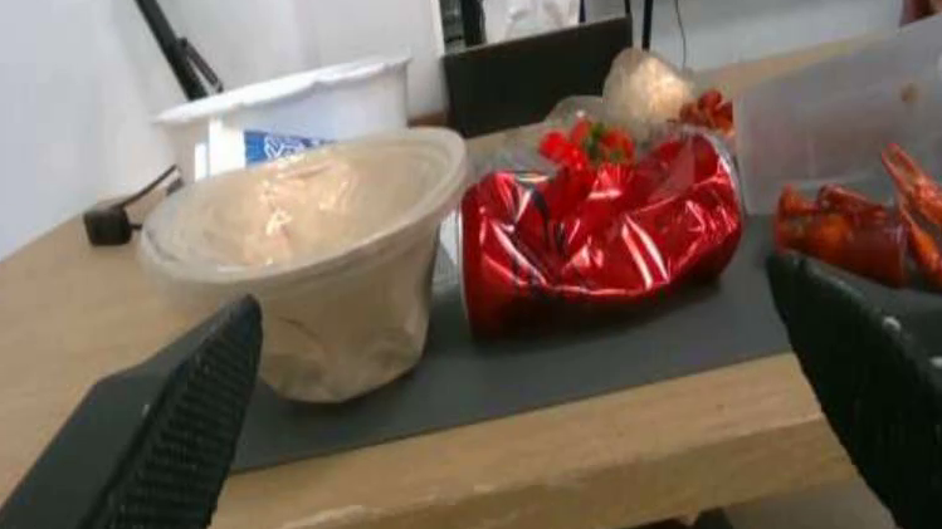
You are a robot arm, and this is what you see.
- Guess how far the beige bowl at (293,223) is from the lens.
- 34.9 cm.
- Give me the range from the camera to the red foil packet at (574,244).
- 28.0 cm.
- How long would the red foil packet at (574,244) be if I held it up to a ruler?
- 12.3 cm.
